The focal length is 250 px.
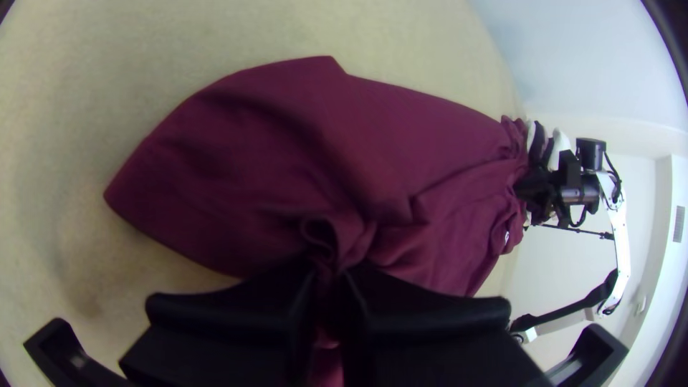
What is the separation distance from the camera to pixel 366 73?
10.8 cm

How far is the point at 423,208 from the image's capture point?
144 mm

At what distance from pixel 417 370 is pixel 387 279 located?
0.112 ft

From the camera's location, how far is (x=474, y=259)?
0.218 m

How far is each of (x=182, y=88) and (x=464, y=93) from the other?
0.706ft

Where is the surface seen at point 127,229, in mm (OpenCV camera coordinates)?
(-61, 10, 57)

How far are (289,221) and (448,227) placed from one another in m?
0.137

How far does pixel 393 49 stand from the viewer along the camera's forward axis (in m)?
0.118

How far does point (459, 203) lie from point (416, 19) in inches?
5.68

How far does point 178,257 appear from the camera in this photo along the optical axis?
0.226ft

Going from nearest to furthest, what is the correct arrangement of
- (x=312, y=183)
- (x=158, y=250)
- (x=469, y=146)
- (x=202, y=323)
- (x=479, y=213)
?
(x=202, y=323)
(x=158, y=250)
(x=312, y=183)
(x=469, y=146)
(x=479, y=213)

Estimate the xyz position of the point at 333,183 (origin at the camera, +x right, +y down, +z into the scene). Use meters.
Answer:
(0.003, -0.006, 0.102)

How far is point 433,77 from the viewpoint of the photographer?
14.6 centimetres

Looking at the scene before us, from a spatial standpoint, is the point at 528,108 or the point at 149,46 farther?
the point at 528,108

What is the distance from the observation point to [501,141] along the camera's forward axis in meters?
0.249

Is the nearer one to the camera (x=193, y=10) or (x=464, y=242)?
(x=193, y=10)

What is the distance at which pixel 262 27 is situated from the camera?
0.242 feet

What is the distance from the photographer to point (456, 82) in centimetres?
17.1

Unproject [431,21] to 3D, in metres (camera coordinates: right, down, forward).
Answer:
(0.082, -0.137, 0.143)

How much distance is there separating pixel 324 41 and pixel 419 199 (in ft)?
0.338

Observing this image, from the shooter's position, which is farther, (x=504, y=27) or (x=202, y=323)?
(x=504, y=27)

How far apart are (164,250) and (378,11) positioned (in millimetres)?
151

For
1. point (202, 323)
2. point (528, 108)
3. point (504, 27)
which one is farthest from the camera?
point (528, 108)
